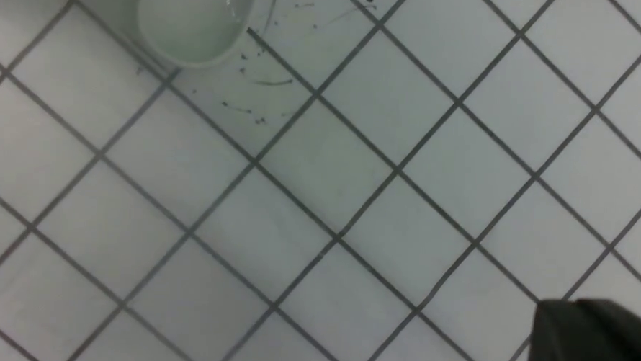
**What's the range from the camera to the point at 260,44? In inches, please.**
10.8 in

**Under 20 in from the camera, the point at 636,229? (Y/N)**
Y

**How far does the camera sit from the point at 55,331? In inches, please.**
10.6 in

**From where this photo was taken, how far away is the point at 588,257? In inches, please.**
11.6 in

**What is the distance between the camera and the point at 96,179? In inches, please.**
10.6 in

